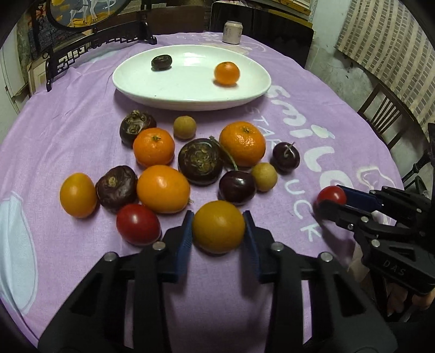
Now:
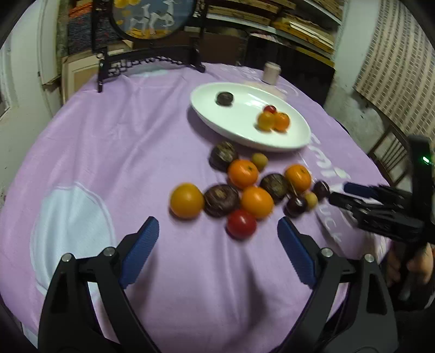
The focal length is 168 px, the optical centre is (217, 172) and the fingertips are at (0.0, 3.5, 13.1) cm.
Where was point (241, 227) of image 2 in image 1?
[131, 228]
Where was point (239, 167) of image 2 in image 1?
[141, 141]
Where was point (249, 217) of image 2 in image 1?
[146, 212]
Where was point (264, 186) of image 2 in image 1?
[181, 161]
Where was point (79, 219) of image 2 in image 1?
[12, 228]
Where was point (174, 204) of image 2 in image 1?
[62, 201]
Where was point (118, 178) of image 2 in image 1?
[32, 180]
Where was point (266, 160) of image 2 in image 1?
[194, 123]
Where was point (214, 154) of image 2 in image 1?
[121, 128]
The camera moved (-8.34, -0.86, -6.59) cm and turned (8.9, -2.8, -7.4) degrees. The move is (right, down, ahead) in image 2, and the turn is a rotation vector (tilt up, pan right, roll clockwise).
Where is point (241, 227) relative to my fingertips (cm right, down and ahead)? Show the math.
Same point in image 1: (131, 228)
Lens distortion: too large to triangulate
Depth ≈ 15.7 cm
Right of the camera ≈ 2.4 cm
Down from the camera ≈ 5.4 cm
Offset = (right, down, depth) − fingertips = (2.4, 5.4, 15.7) − (0.0, 3.5, 13.1) = (2.4, 1.9, 2.6) cm
If I closed now, would that point be between the fingertips? no
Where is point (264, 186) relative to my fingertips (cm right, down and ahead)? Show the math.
Same point in image 1: (181, 161)
Lens distortion: small
Corrected for the turn = (181, 161) rotated by (-8.9, 2.8, 7.4) degrees = (190, 183)
Disparity in x = 190 − 264 = -74 px
Pixels from centre = 190 − 217 = -27 px
Depth = (focal length × move right − pixels from centre × move ahead) ÷ disparity = (168 × (-8.34) − (-27) × (-6.59)) ÷ (-74) = (-1401.12 − 177.93) ÷ (-74) = -1579.05 ÷ (-74) = 21.3 cm
Right of the camera = (x − centre x) × depth ÷ focal length = (264 − 217) × 21.3 ÷ 168 = 6.0 cm
Down from the camera = (y − centre y) × depth ÷ focal length = (186 − 172) × 21.3 ÷ 168 = 1.8 cm
Offset = (right, down, depth) − fingertips = (6.0, 1.8, 21.3) − (0.0, 3.5, 13.1) = (6.0, -1.7, 8.2) cm
If I closed now, would that point be between the fingertips? no
